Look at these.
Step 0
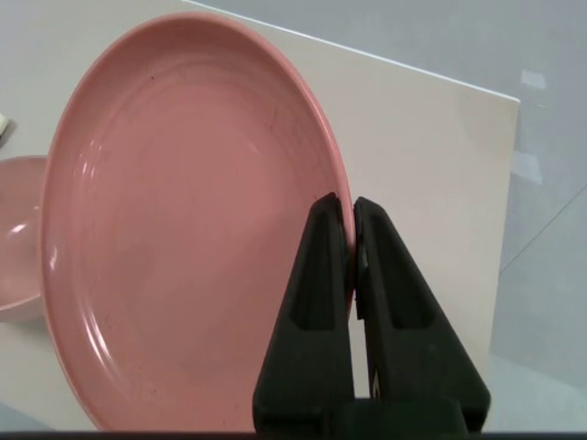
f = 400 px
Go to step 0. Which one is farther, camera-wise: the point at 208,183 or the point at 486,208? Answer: The point at 486,208.
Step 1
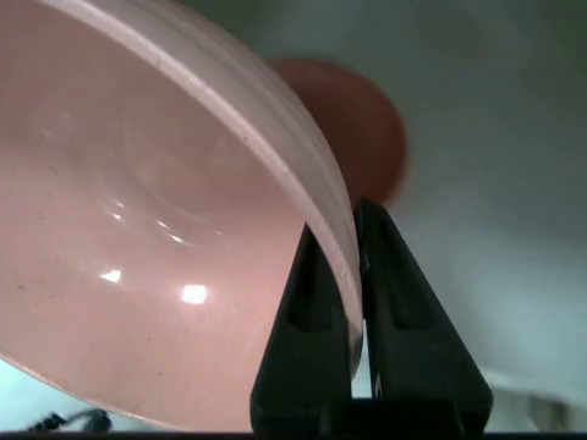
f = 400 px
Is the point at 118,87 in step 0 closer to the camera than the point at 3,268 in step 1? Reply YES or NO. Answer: NO.
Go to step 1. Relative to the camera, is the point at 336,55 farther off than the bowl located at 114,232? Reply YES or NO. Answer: YES.
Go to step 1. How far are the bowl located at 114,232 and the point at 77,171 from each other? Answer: About 2.6 cm.
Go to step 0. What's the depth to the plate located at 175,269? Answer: About 17.5 cm.
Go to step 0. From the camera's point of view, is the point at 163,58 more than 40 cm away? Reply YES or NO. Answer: NO.
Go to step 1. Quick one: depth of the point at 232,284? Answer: About 15.1 cm.
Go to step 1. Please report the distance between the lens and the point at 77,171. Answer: About 14.4 cm.
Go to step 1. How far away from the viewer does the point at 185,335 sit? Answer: About 15.3 cm.
